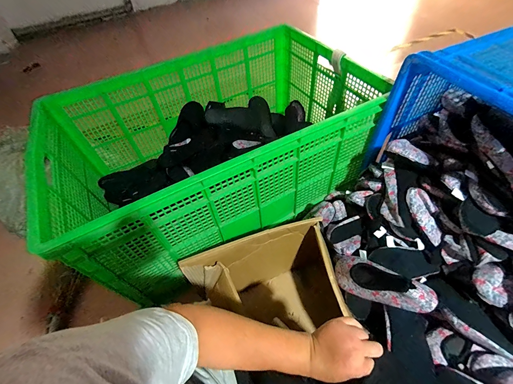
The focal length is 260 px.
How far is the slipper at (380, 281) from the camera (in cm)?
64.0
